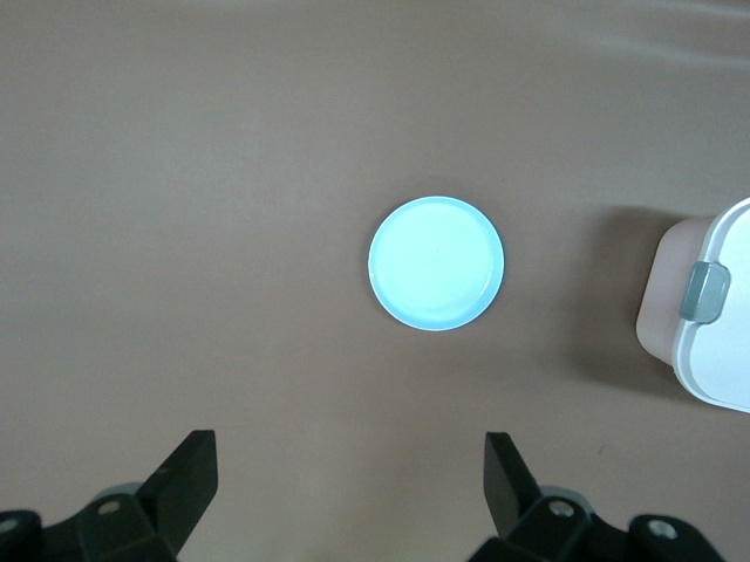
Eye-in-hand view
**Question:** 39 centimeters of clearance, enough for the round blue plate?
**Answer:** Yes.

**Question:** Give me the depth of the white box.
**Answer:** 49.1 centimeters.

